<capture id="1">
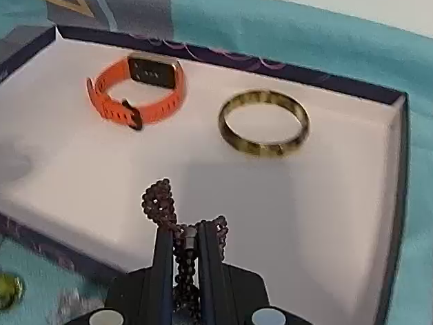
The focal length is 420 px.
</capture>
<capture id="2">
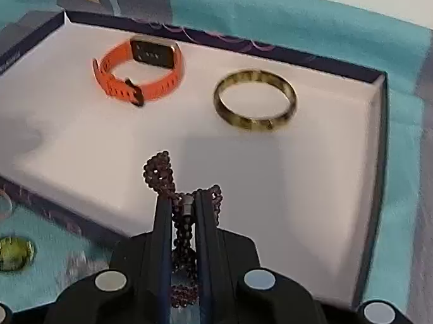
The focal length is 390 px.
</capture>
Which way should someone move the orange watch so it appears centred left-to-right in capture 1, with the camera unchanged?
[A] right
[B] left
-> A
